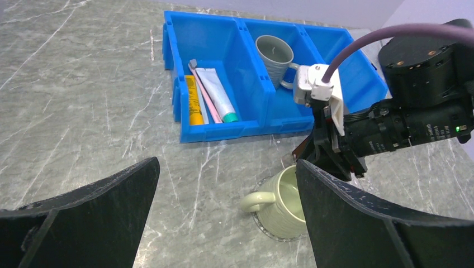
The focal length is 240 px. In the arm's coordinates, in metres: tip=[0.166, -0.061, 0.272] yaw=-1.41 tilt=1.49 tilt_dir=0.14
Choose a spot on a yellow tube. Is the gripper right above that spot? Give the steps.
Yellow tube: pixel (196, 120)
Where the gripper would land: (179, 241)
Error right in the picture ≈ -0.002 m
Error up in the picture ≈ 0.201 m
Picture right, in the arm's axes = (cos(yaw), sin(yaw)) = (cos(-1.41), sin(-1.41)) = (0.160, -0.987)
Picture up, in the arm's axes = (-sin(yaw), cos(yaw)) = (0.987, 0.160)
Move = error right × picture right + error up × picture up = -0.002 × (0.160, -0.987) + 0.201 × (0.987, 0.160) = (0.198, 0.034) m
Target = tip + move = (0.166, -0.061) + (0.198, 0.034) = (0.364, -0.027) m
Length of the move = √(0.198² + 0.034²) = 0.201 m
Lined up (within 0.02 m)? 0.201 ≥ 0.02, so no
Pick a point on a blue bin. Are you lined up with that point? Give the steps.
Blue bin: pixel (211, 38)
Where the gripper would land: (179, 241)
Error right in the picture ≈ 0.003 m
Error up in the picture ≈ 0.395 m
Picture right, in the arm's axes = (cos(yaw), sin(yaw)) = (cos(-1.41), sin(-1.41)) = (0.160, -0.987)
Picture up, in the arm's axes = (-sin(yaw), cos(yaw)) = (0.987, 0.160)
Move = error right × picture right + error up × picture up = 0.003 × (0.160, -0.987) + 0.395 × (0.987, 0.160) = (0.390, 0.060) m
Target = tip + move = (0.166, -0.061) + (0.390, 0.060) = (0.556, -0.001) m
Length of the move = √(0.390² + 0.060²) = 0.395 m
Lined up (within 0.02 m)? 0.395 ≥ 0.02, so no
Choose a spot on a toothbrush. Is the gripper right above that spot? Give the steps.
Toothbrush: pixel (193, 63)
Where the gripper would land: (179, 241)
Error right in the picture ≈ -0.025 m (measured parallel to the ground, though from here the point appears right of the landing spot)
Error up in the picture ≈ 0.357 m
Picture right, in the arm's axes = (cos(yaw), sin(yaw)) = (cos(-1.41), sin(-1.41)) = (0.160, -0.987)
Picture up, in the arm's axes = (-sin(yaw), cos(yaw)) = (0.987, 0.160)
Move = error right × picture right + error up × picture up = -0.025 × (0.160, -0.987) + 0.357 × (0.987, 0.160) = (0.348, 0.082) m
Target = tip + move = (0.166, -0.061) + (0.348, 0.082) = (0.514, 0.021) m
Length of the move = √(0.348² + 0.082²) = 0.358 m
Lined up (within 0.02 m)? 0.358 ≥ 0.02, so no
